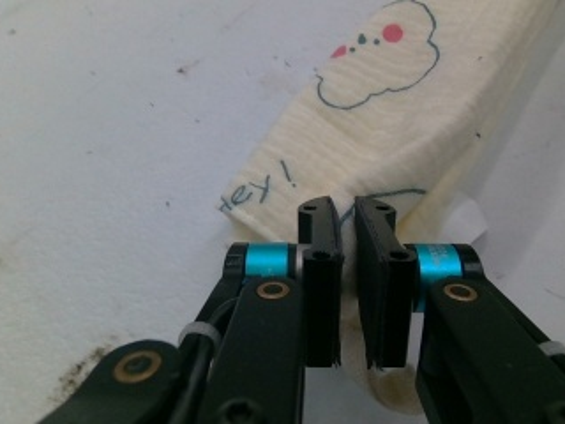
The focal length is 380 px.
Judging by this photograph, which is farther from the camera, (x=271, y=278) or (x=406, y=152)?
(x=406, y=152)

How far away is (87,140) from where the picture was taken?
0.645ft

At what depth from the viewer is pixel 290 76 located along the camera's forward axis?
19.2 centimetres

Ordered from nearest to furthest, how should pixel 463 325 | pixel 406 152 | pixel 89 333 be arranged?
pixel 463 325, pixel 406 152, pixel 89 333

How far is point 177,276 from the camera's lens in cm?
14.4

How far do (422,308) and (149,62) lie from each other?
8.21 inches

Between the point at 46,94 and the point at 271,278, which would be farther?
the point at 46,94

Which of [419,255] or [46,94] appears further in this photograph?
[46,94]

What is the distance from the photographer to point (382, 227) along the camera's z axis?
87 mm

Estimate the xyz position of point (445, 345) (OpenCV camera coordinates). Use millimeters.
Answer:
(27, 22, 61)

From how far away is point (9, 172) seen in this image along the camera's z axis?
0.195 m

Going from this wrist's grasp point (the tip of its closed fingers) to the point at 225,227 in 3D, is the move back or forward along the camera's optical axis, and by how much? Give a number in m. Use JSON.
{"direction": "forward", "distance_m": 0.037}

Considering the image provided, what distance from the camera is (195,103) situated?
0.196m

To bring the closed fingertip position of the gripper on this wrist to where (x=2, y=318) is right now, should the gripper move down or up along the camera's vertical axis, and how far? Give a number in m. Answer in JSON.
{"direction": "down", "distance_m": 0.033}

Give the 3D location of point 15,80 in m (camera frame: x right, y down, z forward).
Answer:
(-0.162, -0.080, 0.241)

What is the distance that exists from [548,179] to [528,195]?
1.1cm

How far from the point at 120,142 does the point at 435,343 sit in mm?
173

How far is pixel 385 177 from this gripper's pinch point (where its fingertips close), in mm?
23

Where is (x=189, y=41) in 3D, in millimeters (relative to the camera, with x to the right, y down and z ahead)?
(-54, -100, 227)

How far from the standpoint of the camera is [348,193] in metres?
0.113

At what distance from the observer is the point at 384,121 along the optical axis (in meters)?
0.128

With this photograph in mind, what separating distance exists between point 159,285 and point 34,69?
0.611 feet

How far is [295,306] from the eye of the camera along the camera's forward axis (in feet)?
0.215

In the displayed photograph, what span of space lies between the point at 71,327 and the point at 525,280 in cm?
15.7

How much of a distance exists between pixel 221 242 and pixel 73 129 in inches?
4.57

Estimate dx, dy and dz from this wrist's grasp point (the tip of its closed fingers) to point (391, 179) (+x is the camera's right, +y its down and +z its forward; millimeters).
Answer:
(16, -17, 1)

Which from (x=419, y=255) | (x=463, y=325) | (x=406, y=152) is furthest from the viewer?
(x=406, y=152)
